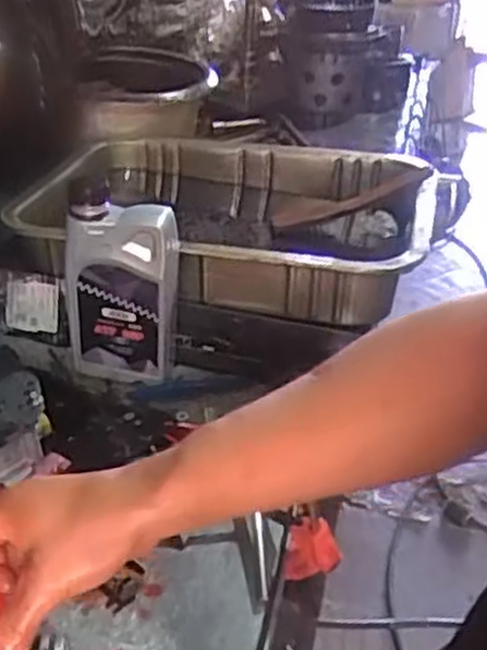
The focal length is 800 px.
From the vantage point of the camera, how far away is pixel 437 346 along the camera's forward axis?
462mm

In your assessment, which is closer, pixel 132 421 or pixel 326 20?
pixel 132 421

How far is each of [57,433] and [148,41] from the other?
2.722 ft

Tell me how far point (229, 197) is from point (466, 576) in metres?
1.04

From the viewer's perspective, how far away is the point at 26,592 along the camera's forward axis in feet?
1.37

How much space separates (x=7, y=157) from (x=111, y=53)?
33.4cm

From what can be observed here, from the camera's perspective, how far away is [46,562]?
0.42 metres

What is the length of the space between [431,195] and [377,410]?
0.56m

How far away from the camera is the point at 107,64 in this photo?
4.168ft

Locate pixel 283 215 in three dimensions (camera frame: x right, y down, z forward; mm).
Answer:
(48, -137, 1034)

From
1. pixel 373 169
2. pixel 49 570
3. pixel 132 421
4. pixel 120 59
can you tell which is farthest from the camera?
pixel 120 59

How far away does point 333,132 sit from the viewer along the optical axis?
1490 mm

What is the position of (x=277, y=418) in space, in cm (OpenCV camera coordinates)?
(1.8, 5.3, 45.8)

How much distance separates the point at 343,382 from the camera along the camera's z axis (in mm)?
467

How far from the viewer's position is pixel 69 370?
35.07 inches

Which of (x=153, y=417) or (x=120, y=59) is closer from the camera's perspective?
(x=153, y=417)

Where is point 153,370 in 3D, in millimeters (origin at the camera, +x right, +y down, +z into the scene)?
(-99, 50, 871)

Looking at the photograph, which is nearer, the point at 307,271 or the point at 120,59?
the point at 307,271

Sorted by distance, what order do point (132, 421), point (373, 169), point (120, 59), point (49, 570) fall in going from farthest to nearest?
point (120, 59), point (373, 169), point (132, 421), point (49, 570)

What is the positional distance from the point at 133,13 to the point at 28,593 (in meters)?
1.15

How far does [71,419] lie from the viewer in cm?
79.7

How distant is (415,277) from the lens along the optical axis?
0.84 m

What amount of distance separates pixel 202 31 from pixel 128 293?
755 millimetres
